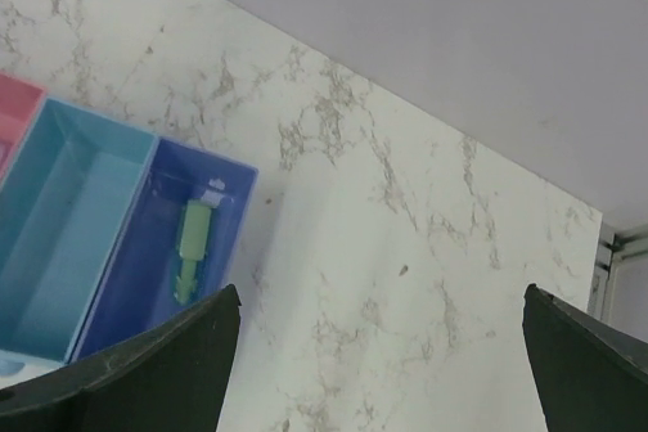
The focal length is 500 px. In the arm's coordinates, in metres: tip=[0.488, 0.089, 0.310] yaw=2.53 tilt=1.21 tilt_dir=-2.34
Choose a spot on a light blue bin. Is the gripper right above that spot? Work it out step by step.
Light blue bin: at (67, 229)
Spot straight below the gripper: (239, 358)
Offset right in the image ≈ -0.135 m
Offset up in the image ≈ 0.092 m
Image right, in the arm's axes = (cos(yaw), sin(yaw)) = (cos(2.53), sin(2.53)) = (-0.819, 0.574)
Image up, in the arm's axes = (-sin(yaw), cos(yaw)) = (-0.574, -0.819)
Move = offset right * image right + offset up * image up = -0.135 * (-0.819, 0.574) + 0.092 * (-0.574, -0.819) = (0.058, -0.153) m
New position = tip + move = (0.488, 0.089) + (0.058, -0.153) = (0.546, -0.064) m
Length of the move = sqrt(0.058^2 + (-0.153)^2) = 0.164 m
Lined up (within 0.02 m)? 0.164 >= 0.02, so no
